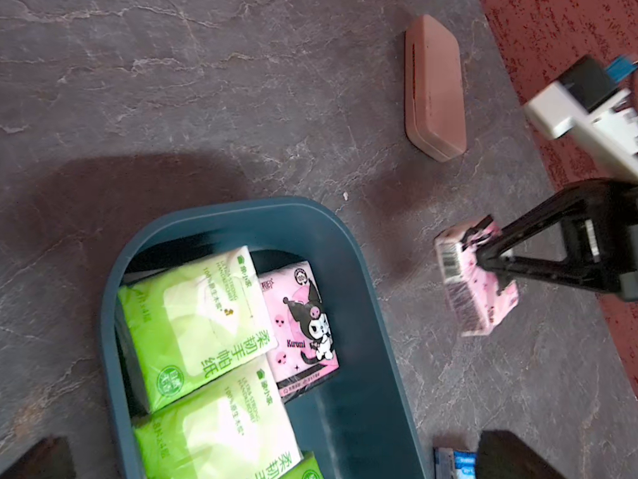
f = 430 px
- Where does the plain pink case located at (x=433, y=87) sit laterally compared with the fingertips?
A. right by 17.2 cm B. left by 17.2 cm
- A.
- Would the plain pink case remain out ahead of the end effector after it moves 20 cm forward?
A. Yes B. No
- A.
